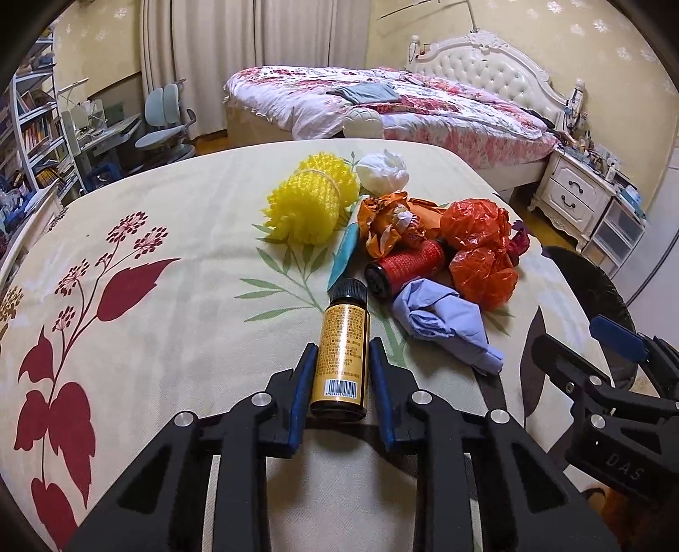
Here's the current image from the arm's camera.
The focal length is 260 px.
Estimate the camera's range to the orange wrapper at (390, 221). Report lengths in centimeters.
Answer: 15.0 cm.
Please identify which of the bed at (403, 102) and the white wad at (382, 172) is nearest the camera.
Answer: The white wad.
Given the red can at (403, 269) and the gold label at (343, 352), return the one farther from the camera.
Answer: The red can.
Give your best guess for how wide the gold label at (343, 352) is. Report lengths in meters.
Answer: 0.020 m.
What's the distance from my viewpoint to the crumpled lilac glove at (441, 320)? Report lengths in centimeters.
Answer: 13.1 cm.
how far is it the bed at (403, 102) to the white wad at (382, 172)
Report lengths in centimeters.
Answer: 62.5 cm.
